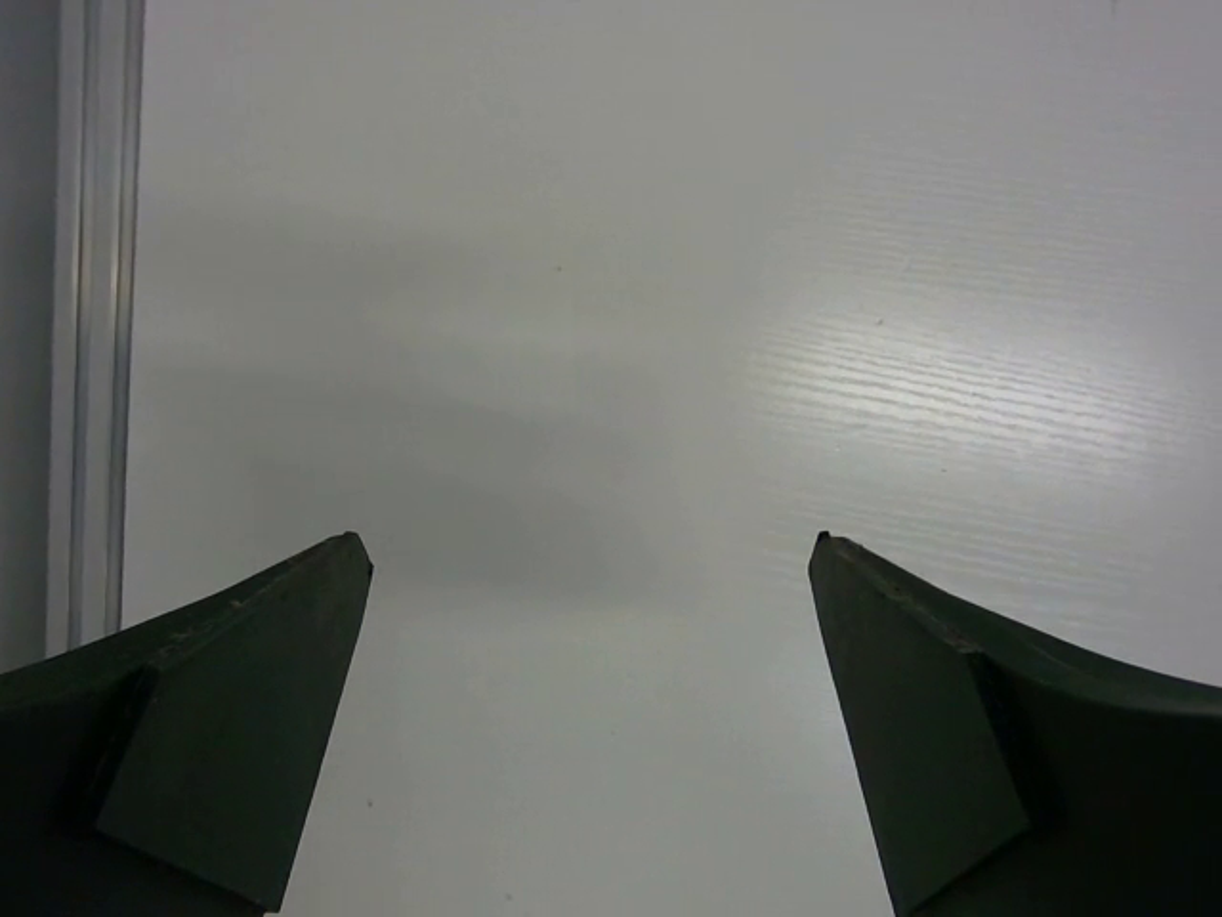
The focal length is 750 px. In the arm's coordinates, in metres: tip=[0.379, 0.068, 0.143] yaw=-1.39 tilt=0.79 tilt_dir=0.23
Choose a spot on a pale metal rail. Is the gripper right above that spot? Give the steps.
Pale metal rail: pixel (96, 308)
Going straight down, the gripper lands at: (615, 480)
Offset right in the image ~ -0.201 m
Offset up in the image ~ 0.067 m
Image right, in the arm's axes = (cos(yaw), sin(yaw)) = (cos(-1.39), sin(-1.39)) = (0.180, -0.984)
Image up, in the arm's axes = (-sin(yaw), cos(yaw)) = (0.984, 0.180)
Move = offset right * image right + offset up * image up = -0.201 * (0.180, -0.984) + 0.067 * (0.984, 0.180) = (0.030, 0.210) m
Goal = tip + move = (0.379, 0.068) + (0.030, 0.210) = (0.409, 0.278) m
Distance to move = sqrt(0.030**2 + 0.210**2) = 0.212 m
Lined up (within 0.02 m)? 0.212 >= 0.02, so no
